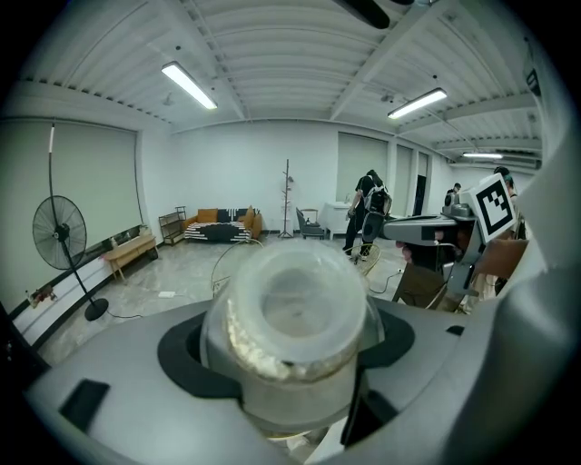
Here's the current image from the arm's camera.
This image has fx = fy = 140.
Prompt: Which of the spot at pixel (251, 246) and the spot at pixel (384, 291) is at the greater distance from the camera?
Response: the spot at pixel (251, 246)

Prompt: The spot at pixel (397, 192) or the spot at pixel (270, 175): which one is nearer the camera?
Response: the spot at pixel (270, 175)

Prompt: I need the depth offset of the spot at pixel (329, 127) relative to the spot at pixel (219, 259), please. No need to be exact. Spell it out.
Response: seventy-three centimetres

Prompt: Give the depth of the spot at pixel (270, 183) relative to the camera. No need to be exact. Spell it out.
Response: three hundred eight centimetres

Prompt: If you stretched a string from the spot at pixel (397, 192) straight to the spot at pixel (251, 246), how long would it be? No need to be exact. Spell it out.
Response: four hundred forty-two centimetres

